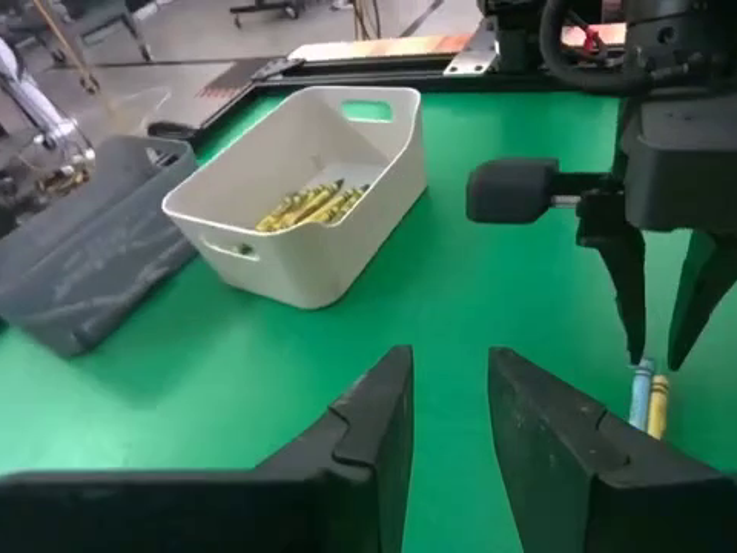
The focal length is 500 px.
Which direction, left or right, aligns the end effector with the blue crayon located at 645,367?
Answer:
right
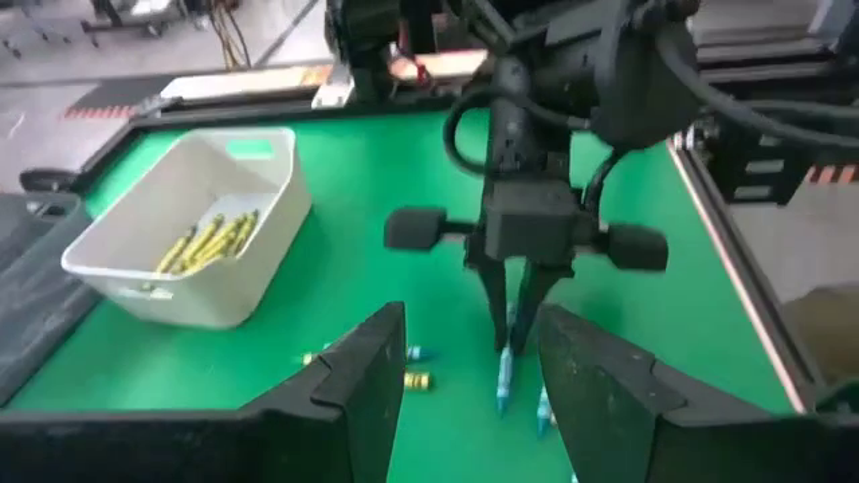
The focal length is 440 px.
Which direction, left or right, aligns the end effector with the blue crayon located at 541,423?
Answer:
right
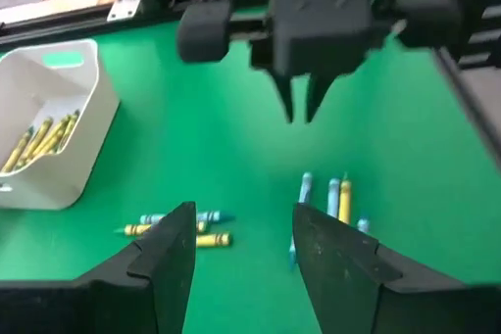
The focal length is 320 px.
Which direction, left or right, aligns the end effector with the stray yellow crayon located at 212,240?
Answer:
left
